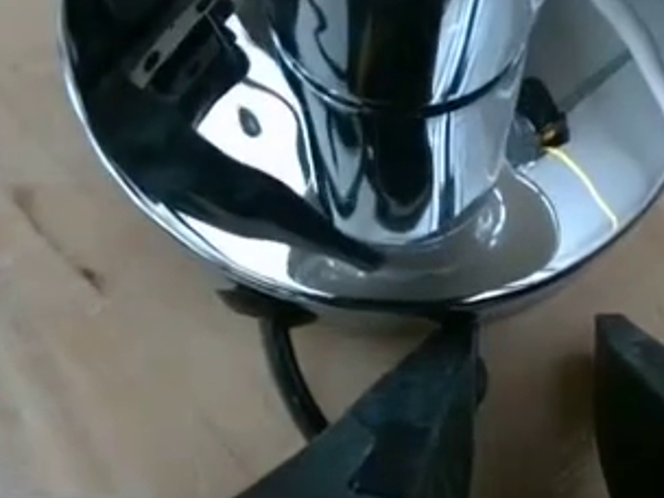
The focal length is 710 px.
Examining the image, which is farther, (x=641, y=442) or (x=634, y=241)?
(x=634, y=241)

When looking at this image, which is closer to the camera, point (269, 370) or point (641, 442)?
point (641, 442)

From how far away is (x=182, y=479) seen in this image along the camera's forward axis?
0.357ft

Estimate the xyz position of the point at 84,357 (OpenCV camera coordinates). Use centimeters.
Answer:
(-3.7, 1.6, 11.7)

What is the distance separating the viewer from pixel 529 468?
101mm

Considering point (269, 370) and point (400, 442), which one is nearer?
point (400, 442)

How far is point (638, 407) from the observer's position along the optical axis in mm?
76

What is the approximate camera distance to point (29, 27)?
136mm

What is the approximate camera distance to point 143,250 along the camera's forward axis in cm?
12.0

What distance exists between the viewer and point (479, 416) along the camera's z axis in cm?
10.4

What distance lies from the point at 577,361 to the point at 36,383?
3.22 inches

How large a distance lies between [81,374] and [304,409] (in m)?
0.035

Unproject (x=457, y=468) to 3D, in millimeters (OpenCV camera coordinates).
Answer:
(14, 25, 80)

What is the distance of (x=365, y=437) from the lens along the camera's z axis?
0.220 ft

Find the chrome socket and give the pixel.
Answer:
(381, 73)

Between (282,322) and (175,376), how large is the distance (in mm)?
18

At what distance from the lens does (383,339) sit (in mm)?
110

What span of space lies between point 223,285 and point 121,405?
0.075ft
